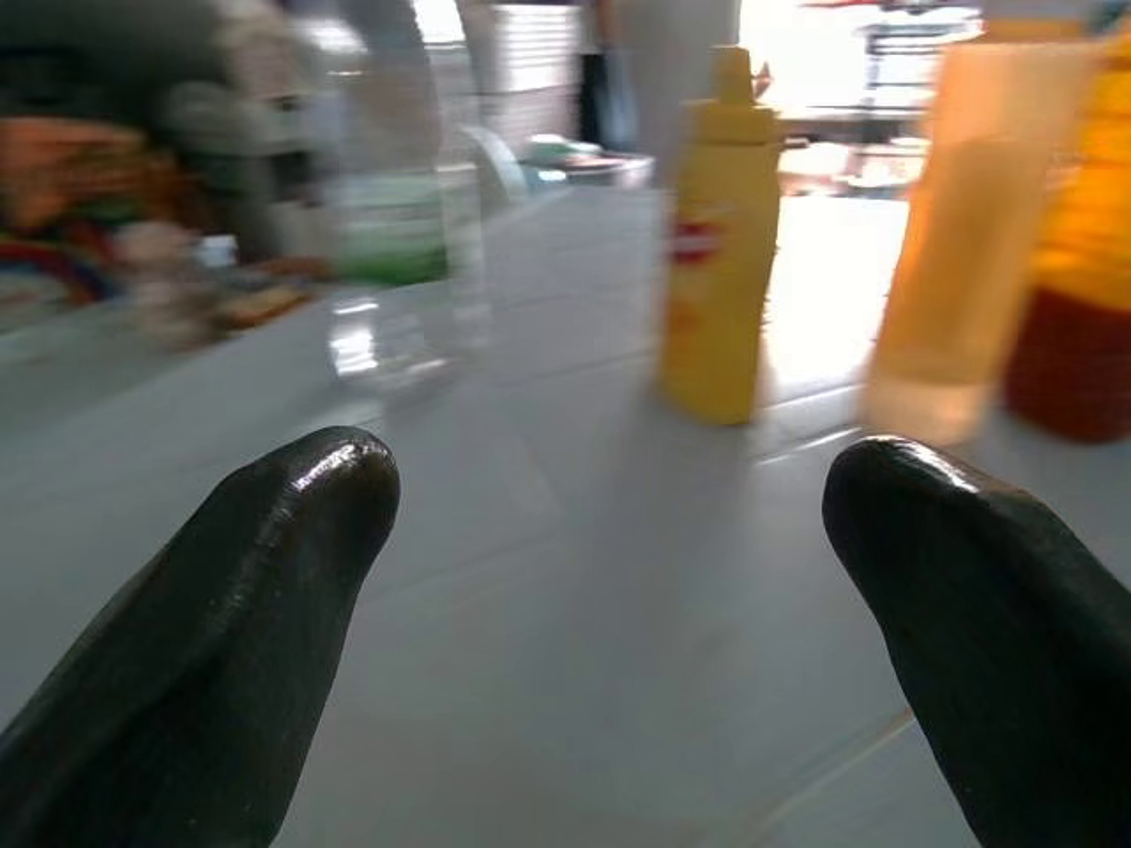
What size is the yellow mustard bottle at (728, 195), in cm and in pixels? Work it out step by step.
Physical size: about 15.1 cm
Opposite edges: (701, 416), (746, 52)
Size in the image = sqrt((746 - 701)^2 + (416 - 52)^2) = 367 px
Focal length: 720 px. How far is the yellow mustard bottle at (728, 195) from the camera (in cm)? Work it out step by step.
Depth = focal length * physical size / size in the image = 720 * 15.1 / 367 = 29.6 cm
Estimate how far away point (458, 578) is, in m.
0.235
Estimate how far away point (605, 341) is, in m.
0.415
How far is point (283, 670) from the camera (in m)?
0.069
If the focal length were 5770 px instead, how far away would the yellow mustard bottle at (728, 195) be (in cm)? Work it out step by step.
Depth = focal length * physical size / size in the image = 5770 * 15.1 / 367 = 237.4 cm
